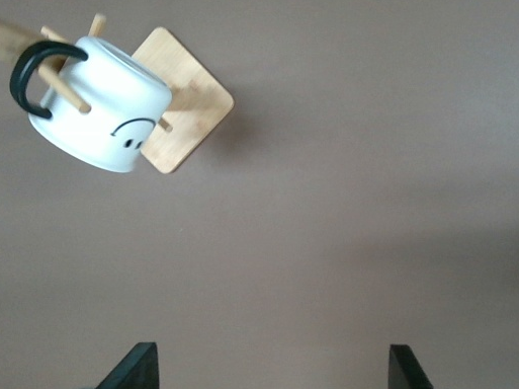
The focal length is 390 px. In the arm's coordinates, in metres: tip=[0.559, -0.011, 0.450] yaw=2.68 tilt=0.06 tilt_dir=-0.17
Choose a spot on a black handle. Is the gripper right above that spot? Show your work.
Black handle: pixel (42, 50)
Spot straight below the gripper: (309, 225)
Offset right in the image ~ -0.190 m
Offset up in the image ~ 0.177 m
Image right, in the arm's axes = (cos(yaw), sin(yaw)) = (cos(2.68), sin(2.68)) = (-0.895, 0.445)
Image up, in the arm's axes = (-sin(yaw), cos(yaw)) = (-0.445, -0.895)
Move = offset right * image right + offset up * image up = -0.190 * (-0.895, 0.445) + 0.177 * (-0.445, -0.895) = (0.091, -0.243) m
Target = tip + move = (0.559, -0.011) + (0.091, -0.243) = (0.650, -0.254) m
Distance to move = sqrt(0.091**2 + (-0.243)**2) = 0.259 m
Lined up (within 0.02 m)? 0.259 >= 0.02, so no
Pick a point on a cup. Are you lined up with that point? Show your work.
Cup: pixel (127, 98)
Spot straight below the gripper: (309, 225)
Offset right in the image ~ -0.141 m
Offset up in the image ~ 0.146 m
Image right, in the arm's axes = (cos(yaw), sin(yaw)) = (cos(2.68), sin(2.68)) = (-0.895, 0.445)
Image up, in the arm's axes = (-sin(yaw), cos(yaw)) = (-0.445, -0.895)
Move = offset right * image right + offset up * image up = -0.141 * (-0.895, 0.445) + 0.146 * (-0.445, -0.895) = (0.061, -0.193) m
Target = tip + move = (0.559, -0.011) + (0.061, -0.193) = (0.620, -0.204) m
Distance to move = sqrt(0.061**2 + (-0.193)**2) = 0.202 m
Lined up (within 0.02 m)? 0.202 >= 0.02, so no
